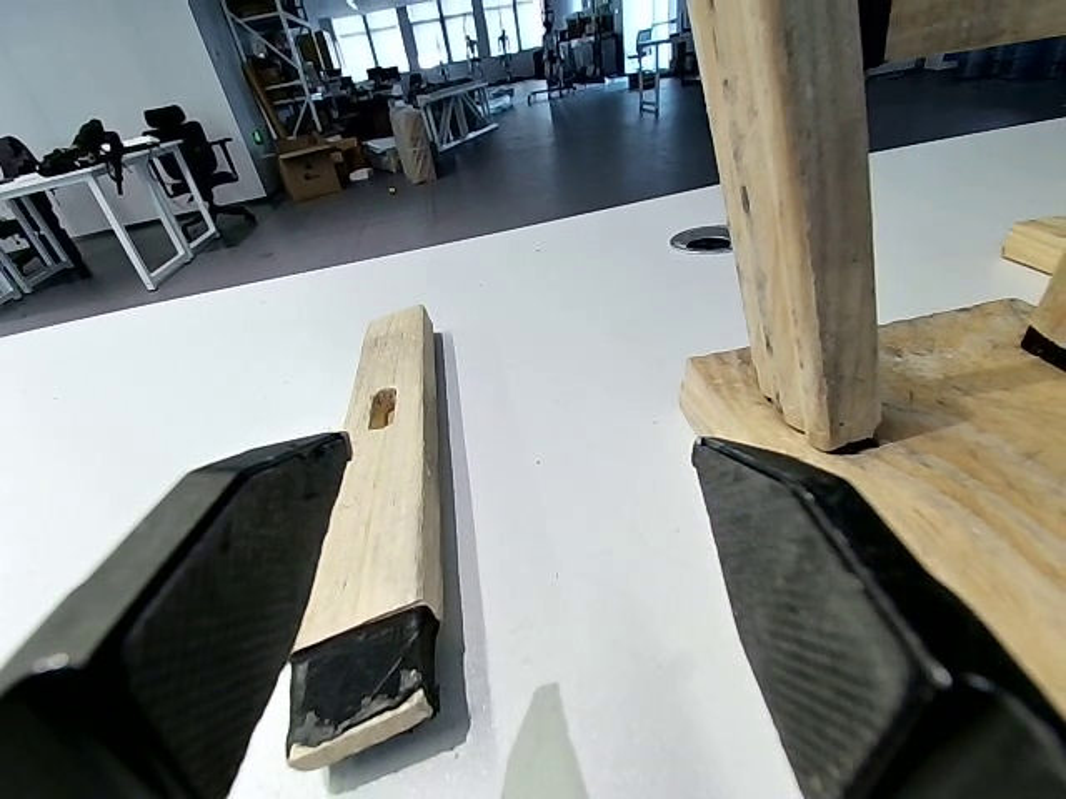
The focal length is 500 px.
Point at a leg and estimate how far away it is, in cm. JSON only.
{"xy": [778, 59], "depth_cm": 9.8}
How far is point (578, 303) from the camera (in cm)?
31.3
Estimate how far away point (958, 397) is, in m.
0.16
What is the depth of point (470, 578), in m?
0.16
